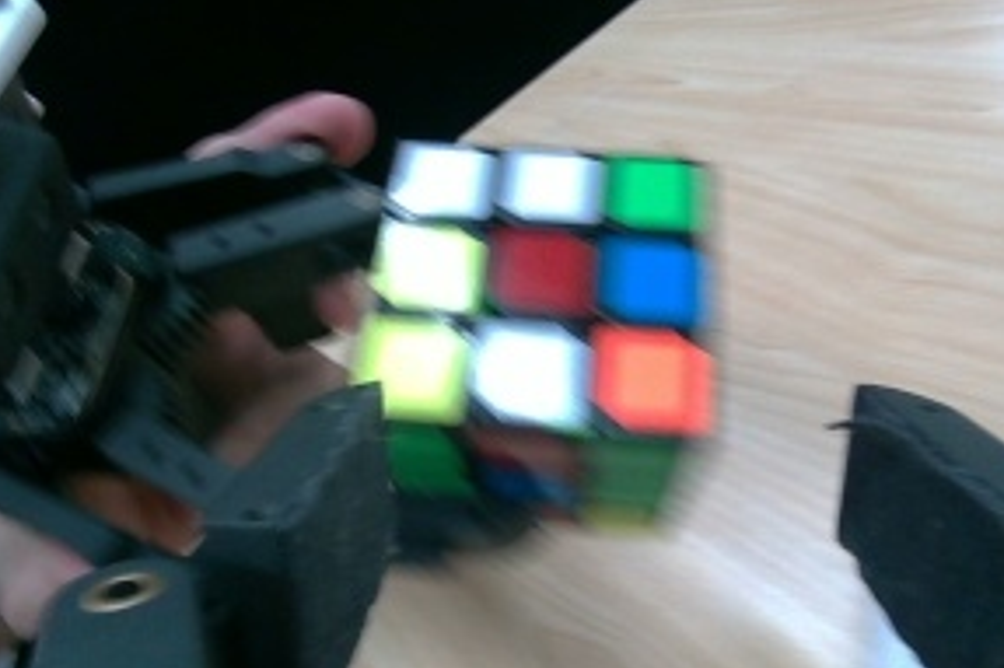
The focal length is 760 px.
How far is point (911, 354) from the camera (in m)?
0.251
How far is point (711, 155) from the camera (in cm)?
37.8
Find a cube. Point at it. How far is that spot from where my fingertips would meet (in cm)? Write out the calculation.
Where the fingertips would meet: at (614, 432), depth: about 11.2 cm
Cube: at (533, 351), depth: about 14.0 cm
Forward = object depth - fingertip depth = 14.0 - 11.2 = 2.8 cm
Right of the fingertips: about -1.3 cm
Down from the fingertips: about -1.3 cm
Distance = sqrt(forward^2 + right^2 + down^2) = sqrt(2.8^2 + (-1.3)^2 + (-1.3)^2) = 3.3 cm
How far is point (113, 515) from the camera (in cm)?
16.7
